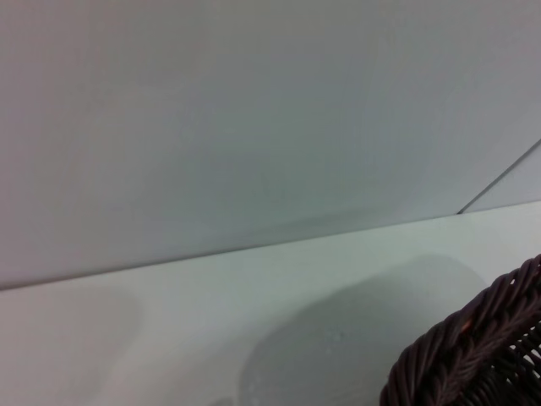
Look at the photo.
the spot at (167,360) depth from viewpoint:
25 cm
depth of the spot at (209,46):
16 cm
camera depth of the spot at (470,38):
20 cm
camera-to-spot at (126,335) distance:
25 cm
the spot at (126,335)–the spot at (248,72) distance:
15 cm
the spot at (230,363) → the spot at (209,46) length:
16 cm
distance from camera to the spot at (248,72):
17 cm
